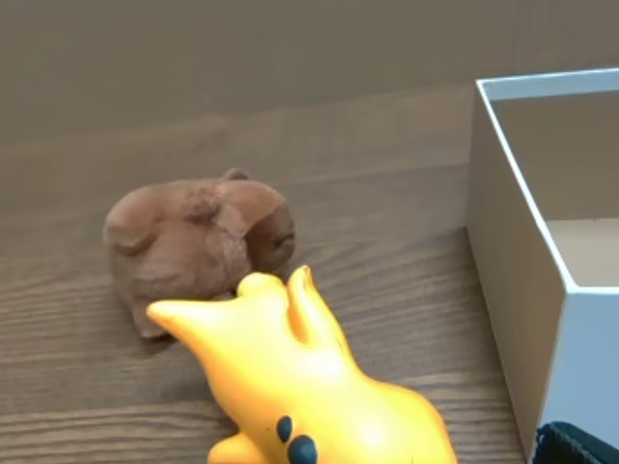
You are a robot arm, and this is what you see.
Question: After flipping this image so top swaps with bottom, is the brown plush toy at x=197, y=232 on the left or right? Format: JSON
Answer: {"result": "left"}

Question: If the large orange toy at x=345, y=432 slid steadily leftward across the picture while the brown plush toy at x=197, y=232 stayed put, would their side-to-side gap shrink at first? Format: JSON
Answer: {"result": "yes"}

